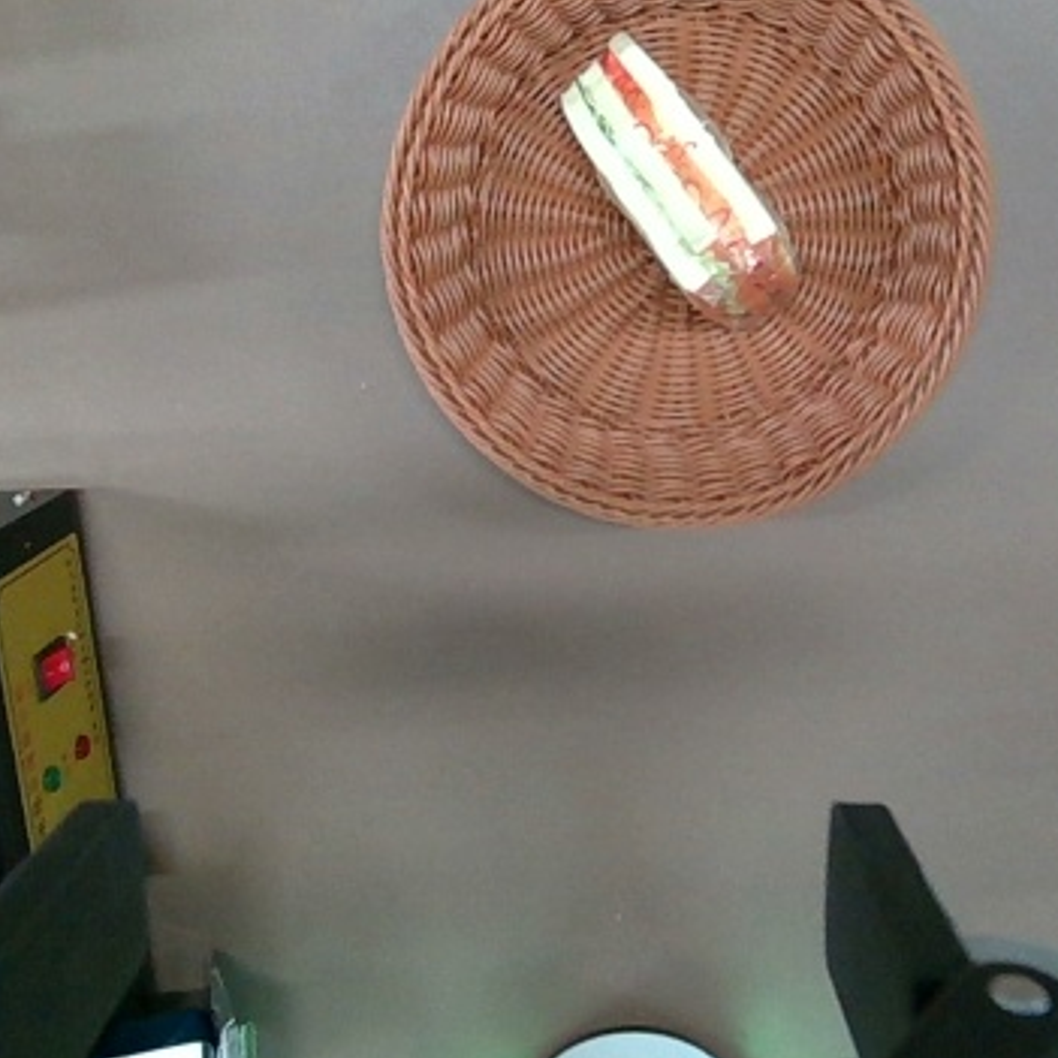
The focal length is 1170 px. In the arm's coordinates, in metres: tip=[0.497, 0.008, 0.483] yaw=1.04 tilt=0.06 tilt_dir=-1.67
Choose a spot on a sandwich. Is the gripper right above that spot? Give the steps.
Sandwich: pixel (670, 173)
Going straight down, the gripper lands at: (601, 377)
Gap right in the image: about 0.035 m
Gap up in the image: about 0.103 m
Image right, in the arm's axes = (cos(yaw), sin(yaw)) = (cos(1.04), sin(1.04)) = (0.506, 0.862)
Image up, in the arm's axes = (-sin(yaw), cos(yaw)) = (-0.862, 0.506)
Move = gap right * image right + gap up * image up = 0.035 * (0.506, 0.862) + 0.103 * (-0.862, 0.506) = (-0.071, 0.082) m
Goal = tip + move = (0.497, 0.008) + (-0.071, 0.082) = (0.426, 0.090) m
Length of the move = sqrt((-0.071)^2 + 0.082^2) = 0.108 m
Lined up (within 0.02 m)? 0.108 >= 0.02, so no
